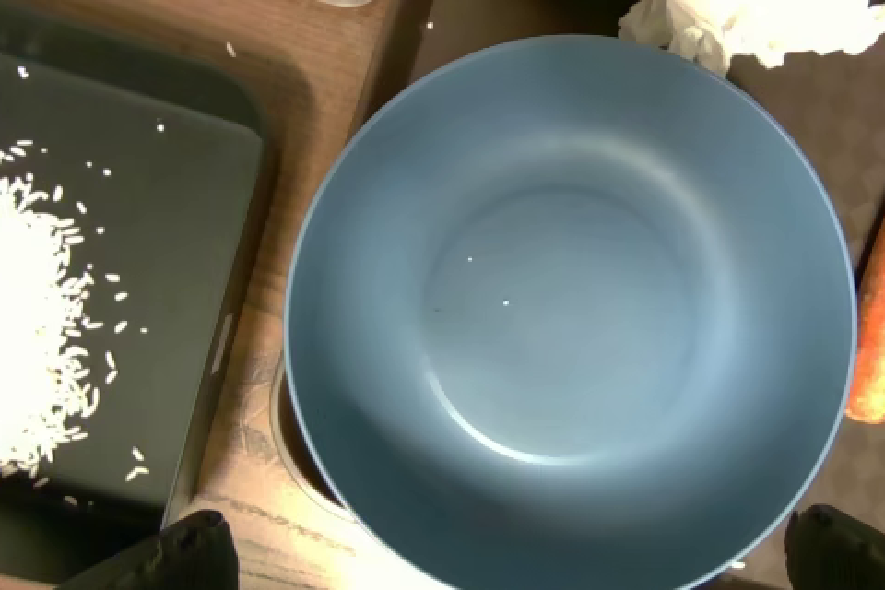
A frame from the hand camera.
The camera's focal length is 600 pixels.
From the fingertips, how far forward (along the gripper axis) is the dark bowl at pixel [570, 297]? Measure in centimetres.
About 16.2 centimetres, forward only.

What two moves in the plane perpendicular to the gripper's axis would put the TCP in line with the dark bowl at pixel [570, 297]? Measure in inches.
It's 1.0 inches to the right and 1.1 inches down.

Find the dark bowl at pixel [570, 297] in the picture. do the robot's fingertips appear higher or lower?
The robot's fingertips are lower in the picture.

